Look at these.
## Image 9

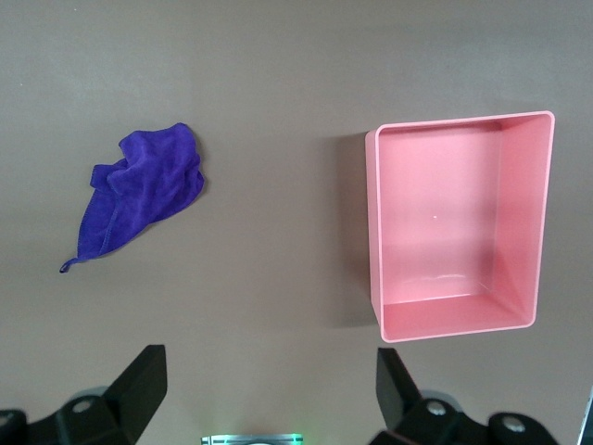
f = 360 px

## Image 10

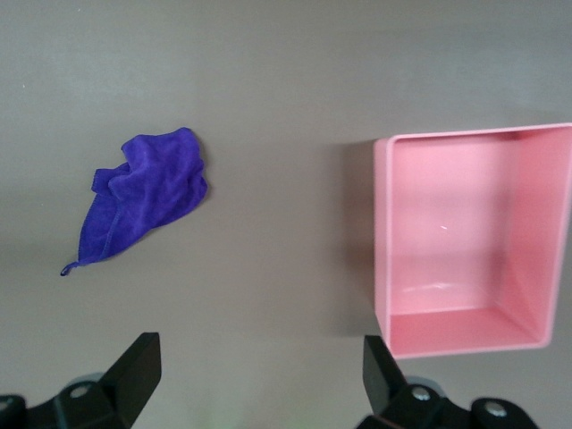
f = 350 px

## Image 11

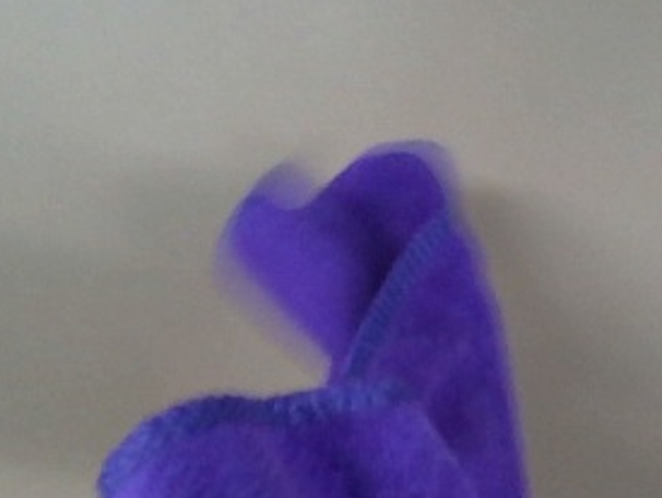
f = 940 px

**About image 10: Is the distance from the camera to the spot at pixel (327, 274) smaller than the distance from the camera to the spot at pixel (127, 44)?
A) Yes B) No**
B

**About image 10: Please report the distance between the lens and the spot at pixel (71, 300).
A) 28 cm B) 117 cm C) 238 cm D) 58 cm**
D

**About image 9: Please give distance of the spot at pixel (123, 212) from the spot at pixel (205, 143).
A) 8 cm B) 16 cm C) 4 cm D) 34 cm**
B

